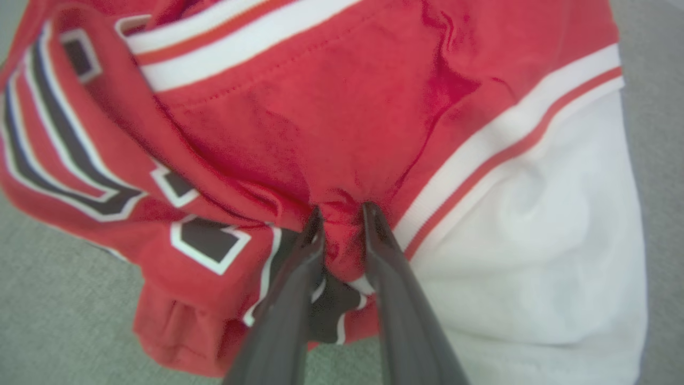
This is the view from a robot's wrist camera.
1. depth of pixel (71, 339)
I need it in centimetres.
Approximately 9 cm.
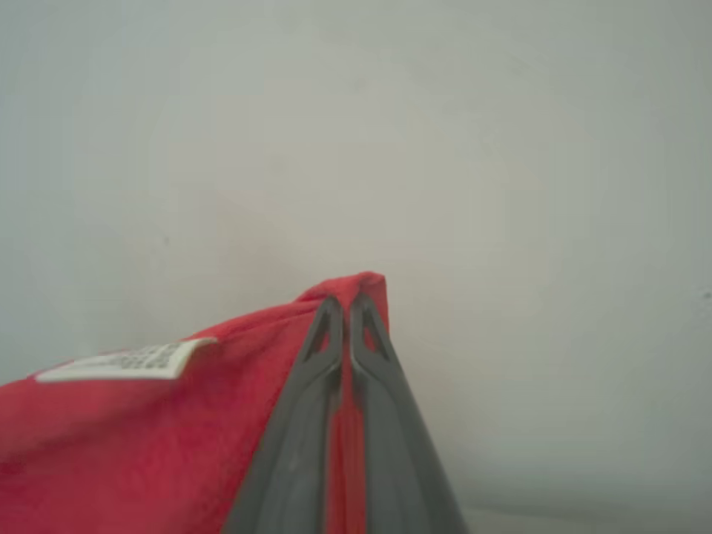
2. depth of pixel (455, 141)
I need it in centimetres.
Approximately 33 cm.
